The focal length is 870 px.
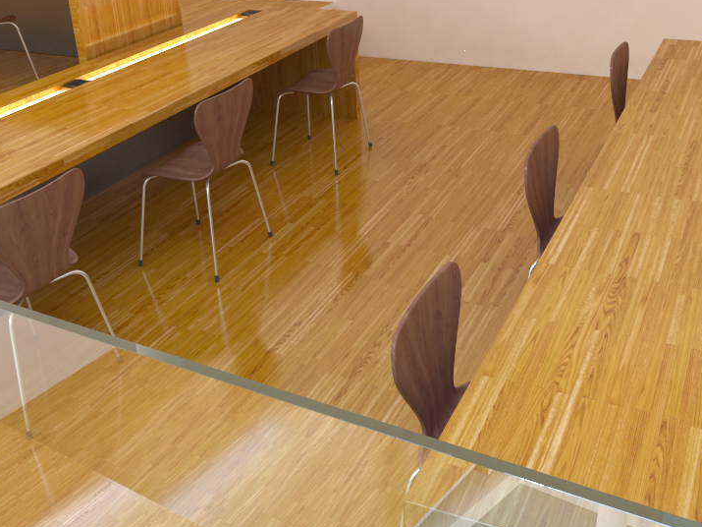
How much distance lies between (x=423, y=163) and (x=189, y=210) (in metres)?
1.18

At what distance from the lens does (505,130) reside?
185 inches

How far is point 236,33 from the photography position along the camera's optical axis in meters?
4.34

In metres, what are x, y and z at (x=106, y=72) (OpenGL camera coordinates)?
(-1.09, 0.85, -3.87)

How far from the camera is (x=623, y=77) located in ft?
11.7

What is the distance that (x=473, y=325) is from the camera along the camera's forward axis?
2.98 m

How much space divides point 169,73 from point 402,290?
56.4 inches

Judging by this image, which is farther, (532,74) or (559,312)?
(532,74)

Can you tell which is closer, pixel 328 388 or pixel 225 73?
pixel 328 388

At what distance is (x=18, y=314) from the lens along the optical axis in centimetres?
166

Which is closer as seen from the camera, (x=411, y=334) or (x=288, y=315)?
(x=411, y=334)

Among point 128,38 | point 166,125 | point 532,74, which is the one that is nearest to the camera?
point 128,38

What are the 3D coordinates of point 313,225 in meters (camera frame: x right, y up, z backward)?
(-0.16, 0.16, -3.74)

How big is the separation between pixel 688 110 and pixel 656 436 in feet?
6.08

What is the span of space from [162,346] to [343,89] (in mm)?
2405

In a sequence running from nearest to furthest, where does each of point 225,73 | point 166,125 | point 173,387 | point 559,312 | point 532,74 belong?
point 173,387, point 559,312, point 225,73, point 166,125, point 532,74

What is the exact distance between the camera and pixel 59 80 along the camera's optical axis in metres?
3.70

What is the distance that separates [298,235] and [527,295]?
1.81 metres

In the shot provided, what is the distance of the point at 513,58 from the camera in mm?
5731

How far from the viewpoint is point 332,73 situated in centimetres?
441

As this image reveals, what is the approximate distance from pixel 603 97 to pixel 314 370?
314cm

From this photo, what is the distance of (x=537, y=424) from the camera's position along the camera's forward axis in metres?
1.57

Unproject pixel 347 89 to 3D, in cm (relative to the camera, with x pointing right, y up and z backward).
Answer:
(-2, 98, -490)
